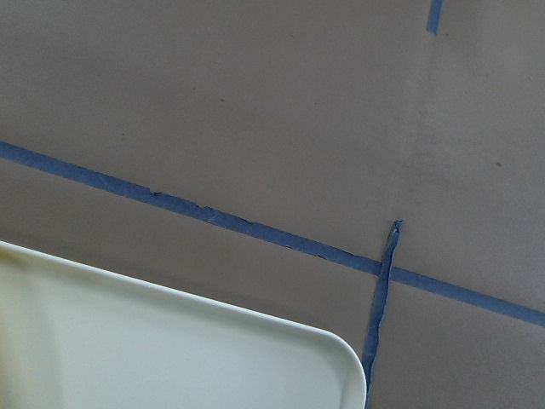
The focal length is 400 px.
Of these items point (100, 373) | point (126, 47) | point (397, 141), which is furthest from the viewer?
point (397, 141)

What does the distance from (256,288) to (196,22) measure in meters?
0.20

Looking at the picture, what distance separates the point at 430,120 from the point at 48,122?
0.27 meters

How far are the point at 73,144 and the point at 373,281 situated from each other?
0.22 m

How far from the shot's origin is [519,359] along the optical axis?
28.4cm

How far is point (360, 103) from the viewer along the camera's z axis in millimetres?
302

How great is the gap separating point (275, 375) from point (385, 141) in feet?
0.60

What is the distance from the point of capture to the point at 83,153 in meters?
0.25

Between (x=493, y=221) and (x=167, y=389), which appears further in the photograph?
(x=493, y=221)

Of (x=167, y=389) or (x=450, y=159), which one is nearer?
(x=167, y=389)

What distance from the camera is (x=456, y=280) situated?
0.29m

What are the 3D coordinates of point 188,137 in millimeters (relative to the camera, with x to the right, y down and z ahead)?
(-57, -47, 268)

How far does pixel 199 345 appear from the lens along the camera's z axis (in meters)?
0.24

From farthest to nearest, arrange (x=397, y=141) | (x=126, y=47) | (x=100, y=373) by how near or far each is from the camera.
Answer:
(x=397, y=141) → (x=126, y=47) → (x=100, y=373)

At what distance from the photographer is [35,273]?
0.23 m

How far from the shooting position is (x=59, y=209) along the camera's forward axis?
0.24m

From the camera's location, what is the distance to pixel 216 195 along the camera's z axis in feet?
0.86

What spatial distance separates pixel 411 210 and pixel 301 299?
10.6 cm

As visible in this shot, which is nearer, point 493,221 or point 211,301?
point 211,301

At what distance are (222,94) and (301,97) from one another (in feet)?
0.19

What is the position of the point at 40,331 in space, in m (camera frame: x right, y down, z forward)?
(-0.131, 0.071, 0.223)

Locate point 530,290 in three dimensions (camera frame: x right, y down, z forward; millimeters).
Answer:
(195, 64, 298)

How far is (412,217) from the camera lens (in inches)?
11.42
